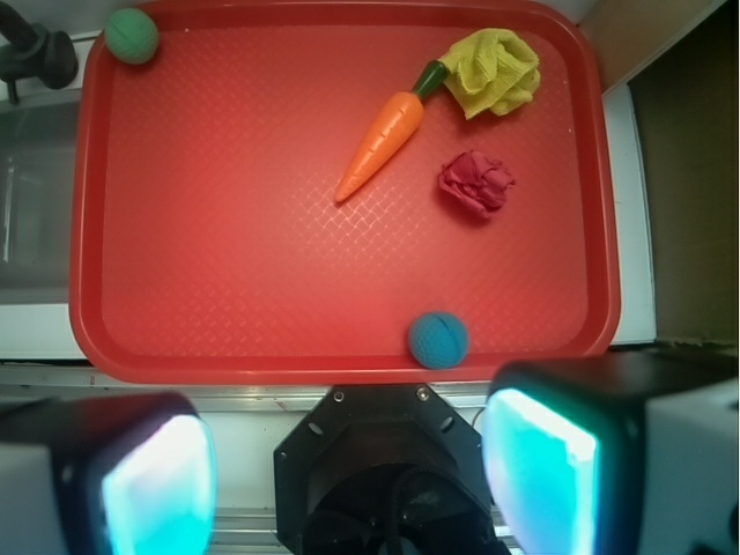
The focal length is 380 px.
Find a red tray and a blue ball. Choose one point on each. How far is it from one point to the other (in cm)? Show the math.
Red tray: pixel (232, 348), depth ≈ 28.5 cm
Blue ball: pixel (438, 338), depth ≈ 25.9 cm
Gap in the image plane ≈ 14.9 cm
Depth gap = 28.5 − 25.9 = 2.6 cm
Distance = √(gap in the image plane² + depth gap²) = √(14.9² + 2.6²) = 15.1 cm
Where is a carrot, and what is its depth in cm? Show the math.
Location: (382, 143)
Edges: (335, 195), (444, 65)
Span in the image = √((444 − 335)² + (195 − 65)²) = 170 px
Actual span ≈ 12.9 cm
Depth = focal length × actual span / span in the image = 380 × 12.9 / 170 = 28.8 cm
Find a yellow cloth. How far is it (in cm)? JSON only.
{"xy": [496, 72], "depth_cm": 26.1}
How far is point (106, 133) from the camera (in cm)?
29.2
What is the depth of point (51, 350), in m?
0.286
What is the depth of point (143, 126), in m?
0.295
